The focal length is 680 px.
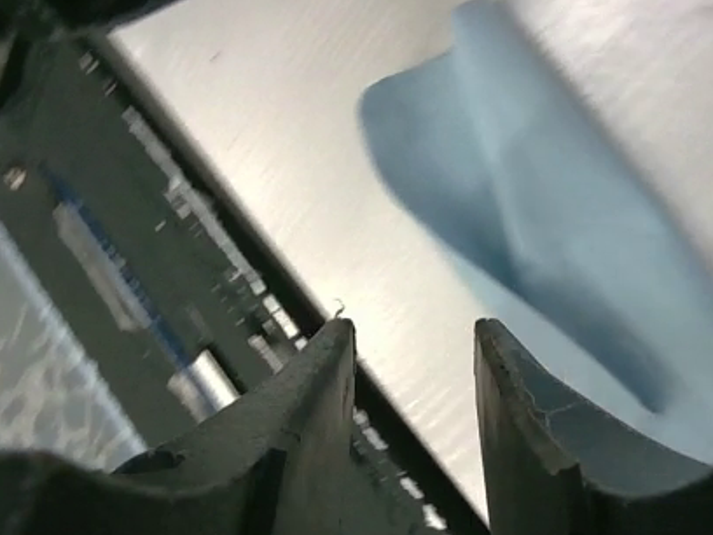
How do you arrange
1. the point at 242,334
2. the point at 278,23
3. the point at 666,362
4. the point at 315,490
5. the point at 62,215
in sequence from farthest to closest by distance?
the point at 62,215, the point at 242,334, the point at 278,23, the point at 666,362, the point at 315,490

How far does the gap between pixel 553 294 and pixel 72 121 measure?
0.222 meters

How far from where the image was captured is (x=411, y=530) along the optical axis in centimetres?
23.7

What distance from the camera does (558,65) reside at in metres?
0.173

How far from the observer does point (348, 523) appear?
10.01 inches

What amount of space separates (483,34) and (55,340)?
26.0 cm

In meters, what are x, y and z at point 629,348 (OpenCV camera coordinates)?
(0.073, 0.022, 0.177)

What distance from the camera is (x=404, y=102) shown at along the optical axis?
0.669 feet

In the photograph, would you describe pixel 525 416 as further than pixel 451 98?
No

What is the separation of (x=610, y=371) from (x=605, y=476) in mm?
124

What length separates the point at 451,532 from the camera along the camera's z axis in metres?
0.228

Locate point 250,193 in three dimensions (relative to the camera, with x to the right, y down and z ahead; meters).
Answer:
(-0.038, -0.027, 0.252)

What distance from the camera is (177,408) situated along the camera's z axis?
0.971ft

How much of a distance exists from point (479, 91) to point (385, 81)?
3.2 cm

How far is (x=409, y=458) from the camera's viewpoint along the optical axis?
23.3 cm

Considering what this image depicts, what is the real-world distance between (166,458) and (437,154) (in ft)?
0.467

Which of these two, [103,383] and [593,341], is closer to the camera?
[593,341]

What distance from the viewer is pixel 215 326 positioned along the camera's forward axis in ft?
0.903

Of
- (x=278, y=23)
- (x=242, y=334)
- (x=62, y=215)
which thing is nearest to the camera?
(x=278, y=23)

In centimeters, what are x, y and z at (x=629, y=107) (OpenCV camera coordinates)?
(6.9, -4.0, 16.5)

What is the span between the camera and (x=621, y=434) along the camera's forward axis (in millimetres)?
83

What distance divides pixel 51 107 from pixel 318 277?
15.7cm

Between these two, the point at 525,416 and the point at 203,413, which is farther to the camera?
the point at 203,413
